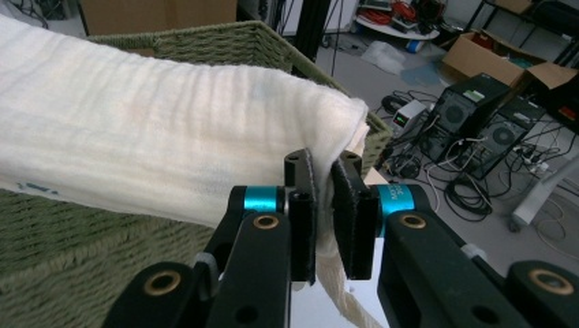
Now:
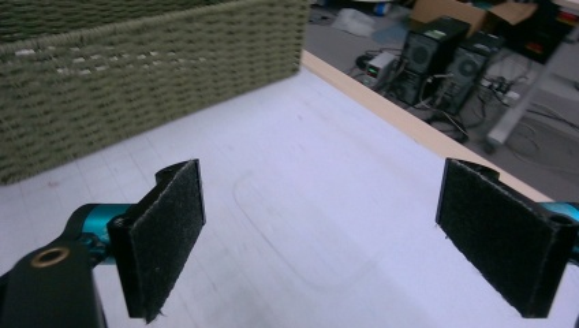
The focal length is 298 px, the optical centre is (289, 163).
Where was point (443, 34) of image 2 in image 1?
[481, 97]
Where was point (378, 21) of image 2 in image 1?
[409, 58]
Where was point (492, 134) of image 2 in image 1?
[518, 212]
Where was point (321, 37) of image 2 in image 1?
[349, 68]
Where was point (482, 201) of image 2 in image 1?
on the gripper
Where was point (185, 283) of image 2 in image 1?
out of view
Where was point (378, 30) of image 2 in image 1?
[408, 69]
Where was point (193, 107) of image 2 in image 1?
hidden
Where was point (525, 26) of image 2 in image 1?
[561, 91]
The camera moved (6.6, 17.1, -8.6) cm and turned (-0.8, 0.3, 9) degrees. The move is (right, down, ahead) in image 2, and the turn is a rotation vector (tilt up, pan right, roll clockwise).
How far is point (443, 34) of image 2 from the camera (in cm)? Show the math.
Same point in image 1: (481, 97)
Lens distortion: small
Corrected for the turn = (481, 97) rotated by (0.8, -0.3, -9) degrees = (467, 64)
Shift in y = 64 - 34 = 30 px
Pixels from centre = 64 - 163 = -99 px
Depth = (focal length × move down - pixels from centre × move ahead) / shift = (298 × 17.1 - (-99) × (-8.6)) / 30 = (5095.8 - 851.4) / 30 = 4244.4 / 30 = 141.5 cm
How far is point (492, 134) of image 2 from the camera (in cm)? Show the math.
Same point in image 1: (518, 212)
Lens distortion: small
Corrected for the turn = (518, 212) rotated by (0.8, -0.3, -9) degrees = (520, 171)
Shift in y = 171 - 134 = 37 px
Pixels from centre = 171 - 163 = 8 px
Depth = (focal length × move down - pixels from centre × move ahead) / shift = (298 × 17.1 - 8 × (-8.6)) / 37 = (5095.8 - (-68.8)) / 37 = 5164.6 / 37 = 139.6 cm
